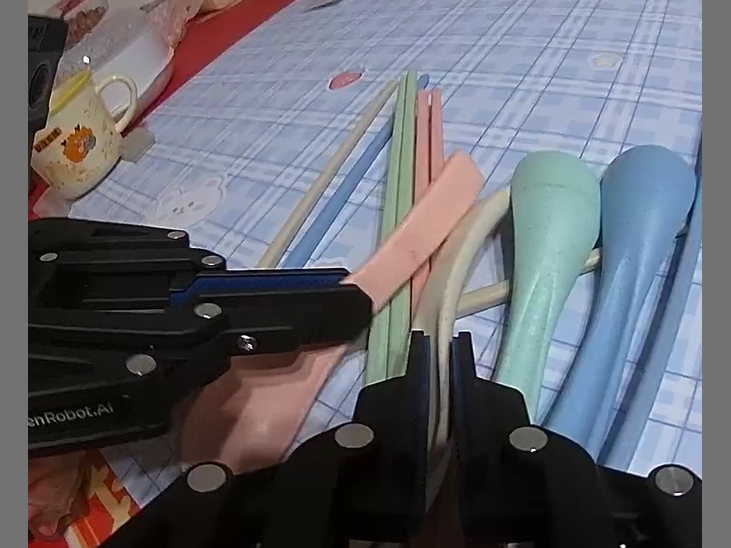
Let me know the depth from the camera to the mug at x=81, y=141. 338 mm
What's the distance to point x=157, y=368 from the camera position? 100 mm
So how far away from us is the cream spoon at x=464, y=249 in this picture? 148 mm
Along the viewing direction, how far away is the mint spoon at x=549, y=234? 144 mm
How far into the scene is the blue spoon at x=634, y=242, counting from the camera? 136 mm
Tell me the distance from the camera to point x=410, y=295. 157 mm
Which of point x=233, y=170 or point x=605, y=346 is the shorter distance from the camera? point x=605, y=346
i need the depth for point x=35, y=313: 103 mm
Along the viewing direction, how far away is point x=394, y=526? 71 mm
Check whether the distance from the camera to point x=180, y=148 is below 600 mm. yes
